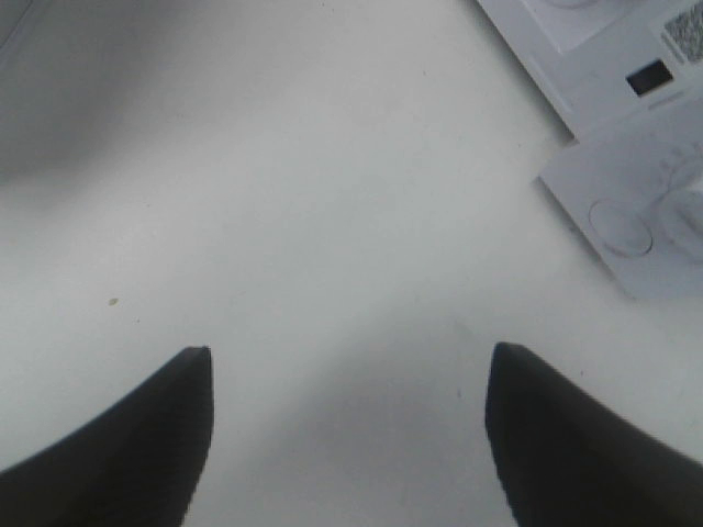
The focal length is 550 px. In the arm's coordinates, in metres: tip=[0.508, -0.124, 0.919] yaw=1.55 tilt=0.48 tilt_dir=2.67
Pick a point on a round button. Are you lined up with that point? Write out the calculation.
Round button: at (621, 230)
Spot straight below the gripper: (269, 321)
Gap right in the image ≈ 0.177 m
Gap up in the image ≈ 0.049 m
Image right, in the arm's axes = (cos(yaw), sin(yaw)) = (cos(1.55), sin(1.55)) = (0.021, 1.000)
Image up, in the arm's axes = (-sin(yaw), cos(yaw)) = (-1.000, 0.021)
Move = gap right * image right + gap up * image up = 0.177 * (0.021, 1.000) + 0.049 * (-1.000, 0.021) = (-0.045, 0.178) m
New position = tip + move = (0.508, -0.124) + (-0.045, 0.178) = (0.463, 0.054) m
Distance to move = sqrt((-0.045)^2 + 0.178^2) = 0.184 m
Lined up (within 0.02 m)? 0.184 >= 0.02, so no
